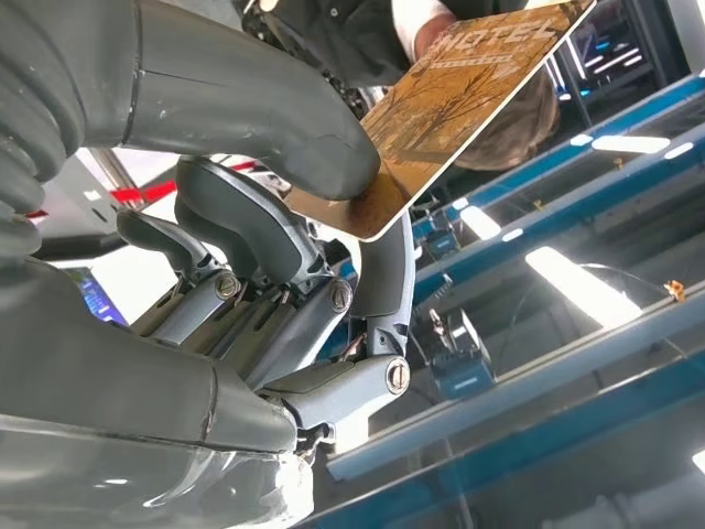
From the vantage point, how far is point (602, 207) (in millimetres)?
4045

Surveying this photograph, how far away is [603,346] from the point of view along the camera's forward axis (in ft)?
7.875

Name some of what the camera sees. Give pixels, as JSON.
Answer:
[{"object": "card", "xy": [452, 105]}]

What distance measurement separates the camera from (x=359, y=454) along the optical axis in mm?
2502

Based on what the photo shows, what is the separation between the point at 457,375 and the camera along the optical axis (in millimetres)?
2241

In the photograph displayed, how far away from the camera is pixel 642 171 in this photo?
3937 millimetres

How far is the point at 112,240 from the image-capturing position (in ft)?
4.213

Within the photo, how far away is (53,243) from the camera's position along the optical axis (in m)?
1.268

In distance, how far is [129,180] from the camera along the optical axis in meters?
1.853
